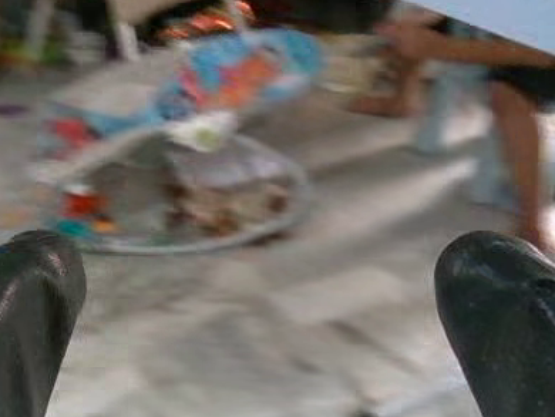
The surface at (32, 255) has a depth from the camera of 3.2 inches.
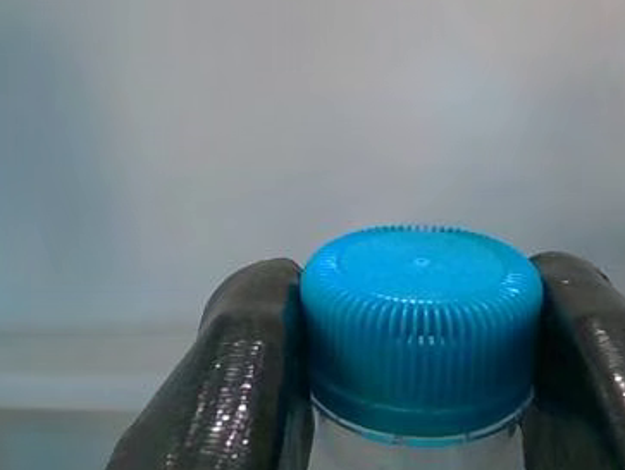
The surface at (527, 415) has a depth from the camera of 3.4 inches.
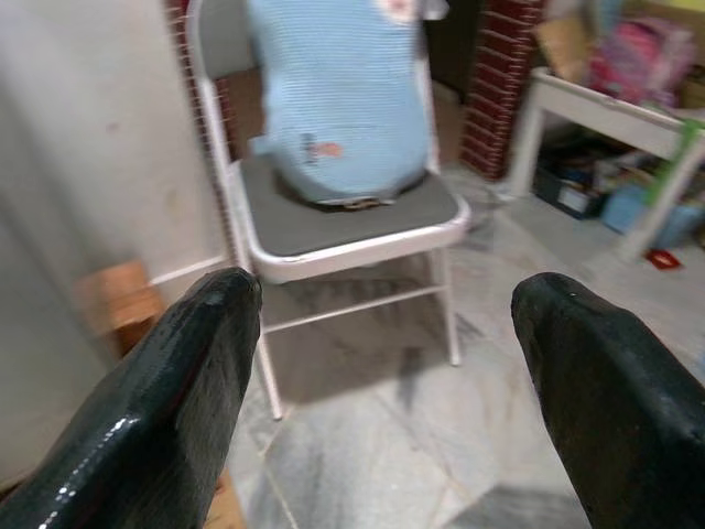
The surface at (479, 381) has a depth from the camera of 40.0 inches.
